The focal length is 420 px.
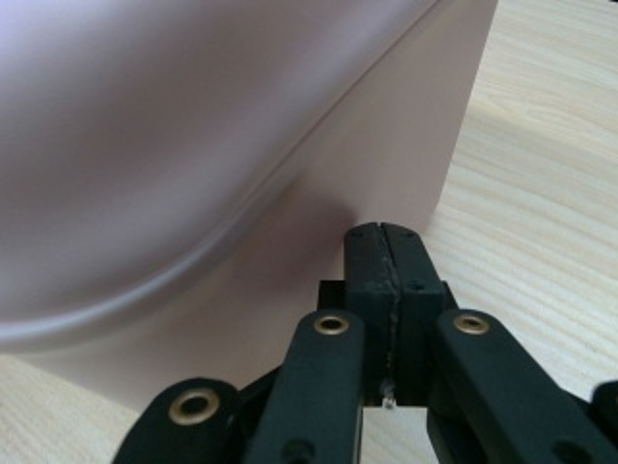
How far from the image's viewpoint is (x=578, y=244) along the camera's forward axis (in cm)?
18.8

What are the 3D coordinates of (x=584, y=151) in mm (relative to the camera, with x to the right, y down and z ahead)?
(154, -45, 221)

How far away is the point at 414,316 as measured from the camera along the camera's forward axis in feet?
0.254

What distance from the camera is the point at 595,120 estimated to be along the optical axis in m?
0.235

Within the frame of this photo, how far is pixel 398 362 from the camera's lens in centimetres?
8.0

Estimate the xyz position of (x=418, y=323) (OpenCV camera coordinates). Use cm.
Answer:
(2.1, 1.7, 7.8)

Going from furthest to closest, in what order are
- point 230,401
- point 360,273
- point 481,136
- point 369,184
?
point 481,136 → point 369,184 → point 360,273 → point 230,401

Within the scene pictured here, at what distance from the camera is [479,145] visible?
9.04 inches

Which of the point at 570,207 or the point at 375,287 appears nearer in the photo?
the point at 375,287

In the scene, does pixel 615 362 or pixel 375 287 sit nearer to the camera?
pixel 375 287

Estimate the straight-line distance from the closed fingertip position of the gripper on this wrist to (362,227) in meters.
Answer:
0.011

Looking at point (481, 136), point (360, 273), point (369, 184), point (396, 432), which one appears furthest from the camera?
point (481, 136)

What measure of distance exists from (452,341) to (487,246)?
0.139 meters

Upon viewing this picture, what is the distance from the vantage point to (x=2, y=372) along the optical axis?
17.5cm

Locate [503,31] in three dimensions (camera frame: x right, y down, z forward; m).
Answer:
(0.142, -0.146, 0.295)

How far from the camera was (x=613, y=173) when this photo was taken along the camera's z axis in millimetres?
211

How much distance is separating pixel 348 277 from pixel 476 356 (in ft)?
0.097

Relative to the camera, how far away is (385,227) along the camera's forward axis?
11.2 centimetres

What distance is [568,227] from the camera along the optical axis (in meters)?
0.194

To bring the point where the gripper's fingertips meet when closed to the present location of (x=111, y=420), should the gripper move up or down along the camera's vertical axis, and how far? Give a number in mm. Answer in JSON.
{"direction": "down", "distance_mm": 62}

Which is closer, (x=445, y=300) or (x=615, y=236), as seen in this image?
(x=445, y=300)

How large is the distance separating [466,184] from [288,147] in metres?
0.163

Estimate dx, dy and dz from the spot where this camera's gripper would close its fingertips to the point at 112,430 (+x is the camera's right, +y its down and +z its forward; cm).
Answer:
(-8.9, 6.4, 4.8)

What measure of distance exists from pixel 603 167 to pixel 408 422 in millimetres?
173

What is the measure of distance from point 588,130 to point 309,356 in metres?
0.244

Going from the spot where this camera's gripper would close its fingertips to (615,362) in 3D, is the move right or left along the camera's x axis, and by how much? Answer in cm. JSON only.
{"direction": "right", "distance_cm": 10.4}

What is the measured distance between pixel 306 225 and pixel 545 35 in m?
0.295
